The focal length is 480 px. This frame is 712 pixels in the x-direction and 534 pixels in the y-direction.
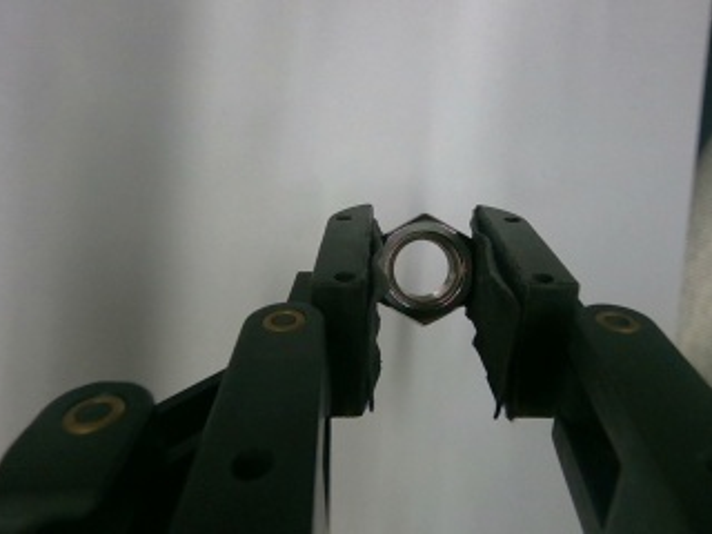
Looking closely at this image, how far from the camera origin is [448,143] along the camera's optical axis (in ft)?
0.458

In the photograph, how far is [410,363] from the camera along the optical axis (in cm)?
14.3

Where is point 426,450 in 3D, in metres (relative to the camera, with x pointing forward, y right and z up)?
(0.145, 0.021, -0.055)

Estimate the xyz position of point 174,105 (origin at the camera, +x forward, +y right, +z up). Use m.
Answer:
(0.138, -0.050, 0.045)

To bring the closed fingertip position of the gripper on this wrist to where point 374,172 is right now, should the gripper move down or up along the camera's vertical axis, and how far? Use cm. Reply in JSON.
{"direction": "up", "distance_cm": 2.3}

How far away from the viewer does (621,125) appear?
14.0 centimetres

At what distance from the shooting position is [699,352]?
183 millimetres

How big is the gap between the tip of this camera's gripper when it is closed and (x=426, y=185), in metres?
0.039

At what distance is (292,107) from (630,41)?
103 millimetres

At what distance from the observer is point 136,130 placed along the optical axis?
0.138 meters

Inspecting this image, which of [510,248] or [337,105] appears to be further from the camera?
[337,105]

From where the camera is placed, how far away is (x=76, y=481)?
51 mm

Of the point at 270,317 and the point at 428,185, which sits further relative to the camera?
the point at 428,185

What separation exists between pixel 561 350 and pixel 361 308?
1.36 inches

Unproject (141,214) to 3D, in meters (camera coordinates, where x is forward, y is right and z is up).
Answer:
(0.139, -0.059, 0.015)

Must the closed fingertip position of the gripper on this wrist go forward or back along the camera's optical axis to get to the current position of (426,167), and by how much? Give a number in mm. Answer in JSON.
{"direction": "forward", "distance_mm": 33}

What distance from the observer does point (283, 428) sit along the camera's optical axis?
56mm

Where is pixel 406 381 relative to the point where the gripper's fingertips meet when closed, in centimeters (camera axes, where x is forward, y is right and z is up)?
(3.6, 0.2, -3.9)

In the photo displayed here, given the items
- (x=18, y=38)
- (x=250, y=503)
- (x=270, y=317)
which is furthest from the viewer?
(x=18, y=38)

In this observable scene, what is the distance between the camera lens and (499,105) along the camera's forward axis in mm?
139

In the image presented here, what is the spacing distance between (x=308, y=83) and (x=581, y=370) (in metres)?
0.107

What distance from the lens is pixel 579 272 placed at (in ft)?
0.465

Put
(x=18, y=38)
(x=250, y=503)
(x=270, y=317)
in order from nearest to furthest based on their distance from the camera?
(x=250, y=503) < (x=270, y=317) < (x=18, y=38)

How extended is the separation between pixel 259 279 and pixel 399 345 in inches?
1.77

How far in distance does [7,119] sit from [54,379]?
0.072 m

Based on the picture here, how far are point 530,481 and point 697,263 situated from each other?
0.113 metres
